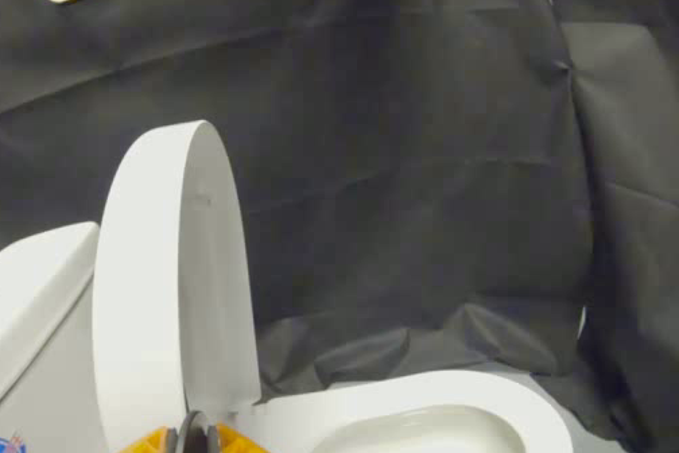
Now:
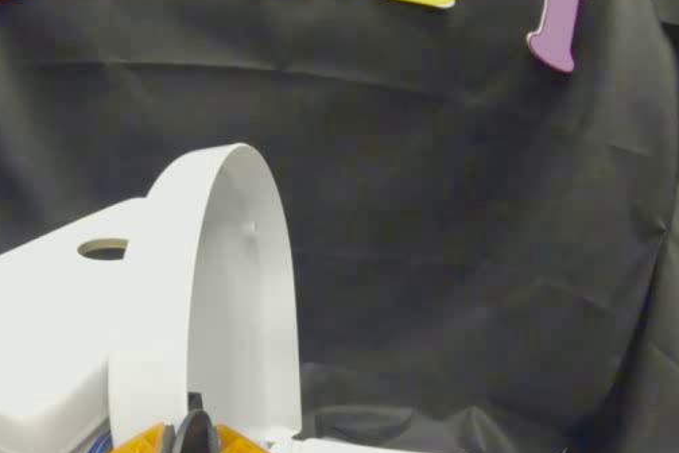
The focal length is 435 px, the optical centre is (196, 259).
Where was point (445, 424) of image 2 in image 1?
[445, 331]
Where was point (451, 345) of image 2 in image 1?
[415, 256]
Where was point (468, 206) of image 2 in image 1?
[358, 122]
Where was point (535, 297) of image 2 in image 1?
[475, 182]
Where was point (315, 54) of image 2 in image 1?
[141, 41]
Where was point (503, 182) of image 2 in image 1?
[382, 86]
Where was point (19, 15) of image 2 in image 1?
out of view
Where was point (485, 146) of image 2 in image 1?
[346, 59]
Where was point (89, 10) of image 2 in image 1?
out of view
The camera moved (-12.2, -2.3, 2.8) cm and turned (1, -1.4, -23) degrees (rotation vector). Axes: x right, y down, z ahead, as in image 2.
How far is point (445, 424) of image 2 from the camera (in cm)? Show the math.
Match in image 1: (445, 331)
Lens distortion: too large to triangulate
Estimated depth ≈ 104.6 cm
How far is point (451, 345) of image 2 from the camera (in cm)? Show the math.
Match in image 1: (415, 256)
Lens distortion: too large to triangulate
Estimated depth ≈ 95.3 cm
